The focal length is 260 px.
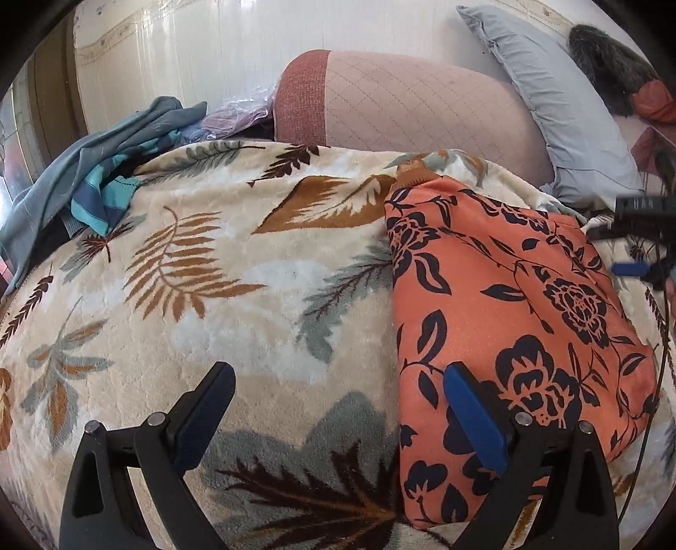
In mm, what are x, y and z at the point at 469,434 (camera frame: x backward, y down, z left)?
(-77, 53, -49)

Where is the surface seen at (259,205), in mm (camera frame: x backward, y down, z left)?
(-269, -95, 86)

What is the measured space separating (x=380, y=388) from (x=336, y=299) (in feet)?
0.239

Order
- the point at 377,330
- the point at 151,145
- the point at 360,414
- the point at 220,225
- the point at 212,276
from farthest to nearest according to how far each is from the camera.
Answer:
1. the point at 151,145
2. the point at 220,225
3. the point at 212,276
4. the point at 377,330
5. the point at 360,414

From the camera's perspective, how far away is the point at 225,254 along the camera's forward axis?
0.220 m

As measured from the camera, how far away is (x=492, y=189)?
0.296 meters

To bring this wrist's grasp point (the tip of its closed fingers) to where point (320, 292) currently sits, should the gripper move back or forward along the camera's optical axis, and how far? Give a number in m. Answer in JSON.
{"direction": "forward", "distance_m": 0.063}

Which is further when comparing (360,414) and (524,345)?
(360,414)

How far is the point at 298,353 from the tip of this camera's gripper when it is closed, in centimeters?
4.0

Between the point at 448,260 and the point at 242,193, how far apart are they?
0.236m

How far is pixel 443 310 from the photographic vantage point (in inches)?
5.06

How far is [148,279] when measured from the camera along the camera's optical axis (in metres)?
0.196

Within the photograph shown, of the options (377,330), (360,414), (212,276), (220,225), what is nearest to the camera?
(360,414)

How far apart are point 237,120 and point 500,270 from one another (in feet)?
1.685

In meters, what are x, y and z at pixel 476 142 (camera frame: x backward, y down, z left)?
(-0.367, -0.271, -0.256)

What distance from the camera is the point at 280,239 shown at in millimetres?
234

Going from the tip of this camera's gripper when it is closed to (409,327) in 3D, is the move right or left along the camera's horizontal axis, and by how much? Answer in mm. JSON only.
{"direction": "right", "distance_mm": 39}

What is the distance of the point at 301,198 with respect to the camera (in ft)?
0.904

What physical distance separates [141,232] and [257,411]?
0.855 feet

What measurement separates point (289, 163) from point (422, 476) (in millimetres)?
370

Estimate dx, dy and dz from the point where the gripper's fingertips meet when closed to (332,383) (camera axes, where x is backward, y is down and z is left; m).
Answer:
(-0.019, 0.021, 0.002)

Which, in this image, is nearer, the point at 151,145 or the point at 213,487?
the point at 213,487

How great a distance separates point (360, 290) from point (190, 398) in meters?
0.143

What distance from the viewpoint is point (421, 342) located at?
0.125 metres

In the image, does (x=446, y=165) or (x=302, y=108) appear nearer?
(x=446, y=165)

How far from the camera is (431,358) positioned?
117mm

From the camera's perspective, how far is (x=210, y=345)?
16.1cm
